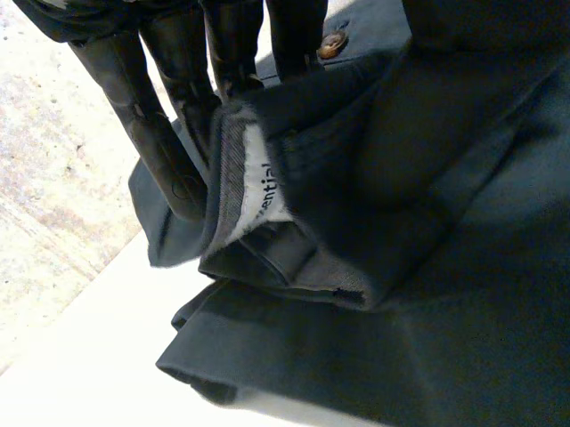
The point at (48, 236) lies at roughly 53.7 cm from the camera.
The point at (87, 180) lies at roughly 57.7 cm from the camera.
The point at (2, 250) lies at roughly 50.1 cm from the camera.
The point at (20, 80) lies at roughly 53.1 cm from the camera.
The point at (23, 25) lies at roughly 54.0 cm from the camera.
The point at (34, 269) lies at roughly 52.3 cm from the camera.
